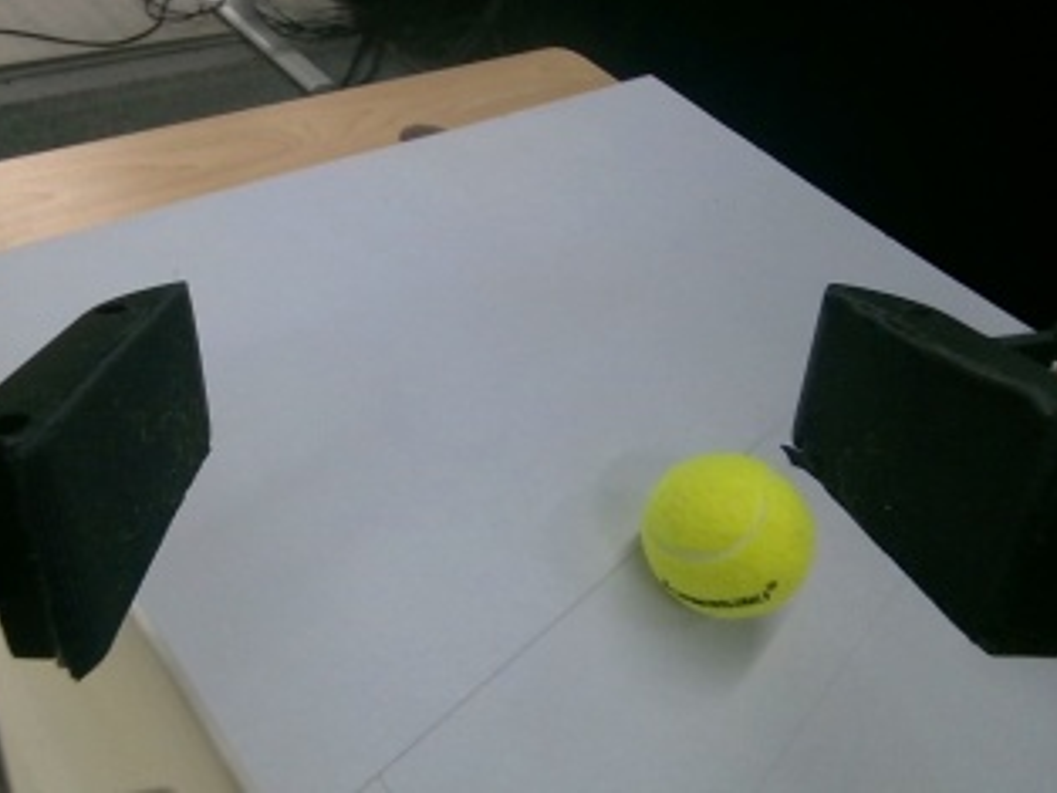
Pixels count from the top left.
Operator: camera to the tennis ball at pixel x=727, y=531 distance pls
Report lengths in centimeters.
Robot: 27.4
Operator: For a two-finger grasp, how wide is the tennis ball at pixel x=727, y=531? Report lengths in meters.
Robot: 0.063
